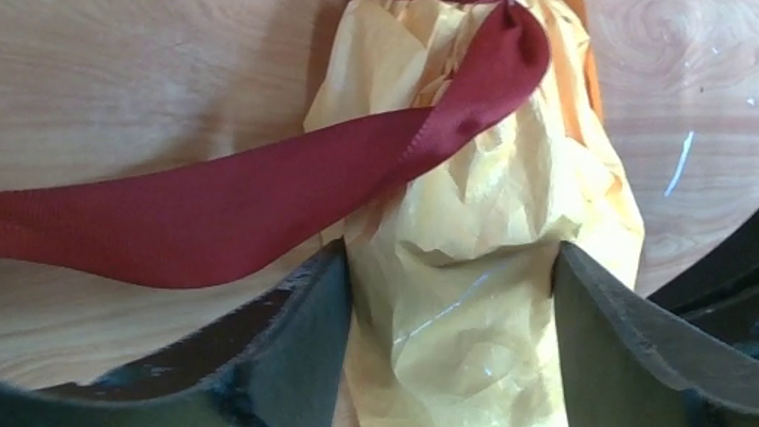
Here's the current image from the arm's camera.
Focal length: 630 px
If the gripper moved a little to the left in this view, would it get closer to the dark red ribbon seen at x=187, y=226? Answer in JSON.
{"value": "yes"}
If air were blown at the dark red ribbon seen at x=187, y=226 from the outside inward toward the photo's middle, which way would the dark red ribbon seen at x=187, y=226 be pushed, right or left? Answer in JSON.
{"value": "right"}
